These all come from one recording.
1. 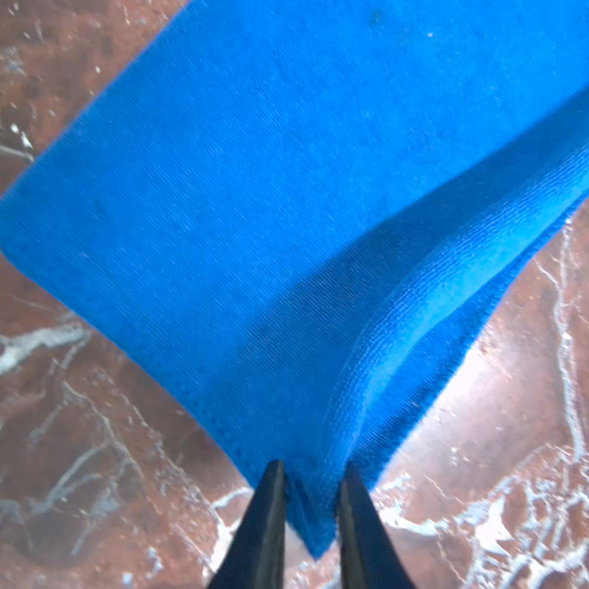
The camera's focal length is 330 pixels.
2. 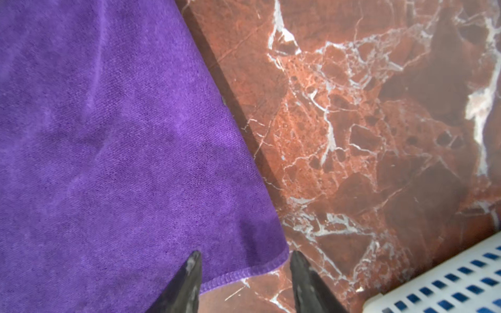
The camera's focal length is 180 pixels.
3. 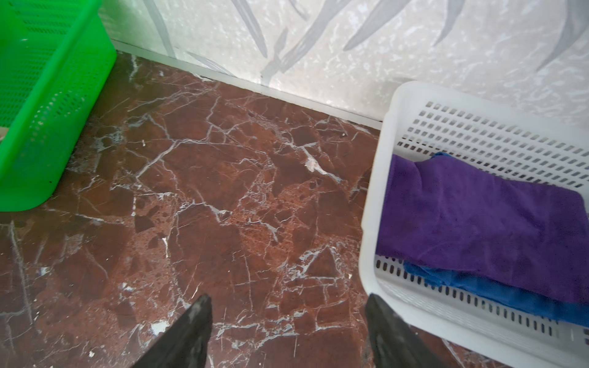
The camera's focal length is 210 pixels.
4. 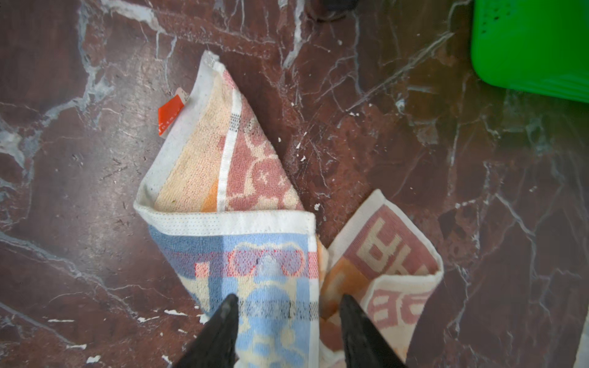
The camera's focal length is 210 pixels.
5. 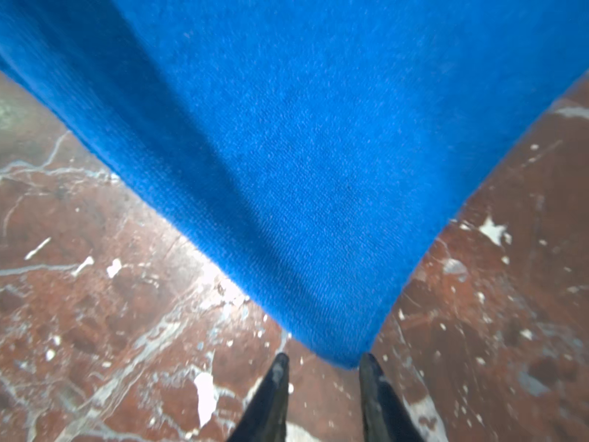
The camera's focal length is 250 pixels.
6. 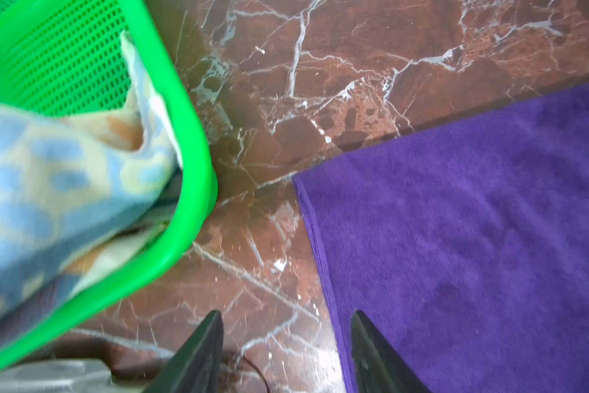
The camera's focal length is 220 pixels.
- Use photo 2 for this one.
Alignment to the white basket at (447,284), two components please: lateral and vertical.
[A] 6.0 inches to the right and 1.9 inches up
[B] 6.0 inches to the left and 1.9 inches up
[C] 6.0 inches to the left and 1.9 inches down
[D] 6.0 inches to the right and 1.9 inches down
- D
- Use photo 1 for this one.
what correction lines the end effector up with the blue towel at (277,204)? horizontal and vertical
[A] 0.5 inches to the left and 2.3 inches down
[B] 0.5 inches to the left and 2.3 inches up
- B
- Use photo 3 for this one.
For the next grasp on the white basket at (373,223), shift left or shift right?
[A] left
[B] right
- B
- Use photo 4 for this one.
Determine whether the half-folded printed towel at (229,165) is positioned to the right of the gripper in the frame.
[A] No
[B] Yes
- A
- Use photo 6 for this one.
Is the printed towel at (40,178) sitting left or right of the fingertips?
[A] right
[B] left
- B
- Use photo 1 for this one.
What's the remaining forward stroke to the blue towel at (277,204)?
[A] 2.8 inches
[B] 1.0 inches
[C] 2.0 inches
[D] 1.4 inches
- A
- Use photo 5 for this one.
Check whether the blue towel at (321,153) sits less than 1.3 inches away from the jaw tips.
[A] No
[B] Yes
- A
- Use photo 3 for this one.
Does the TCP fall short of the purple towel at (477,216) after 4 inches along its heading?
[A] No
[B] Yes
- B
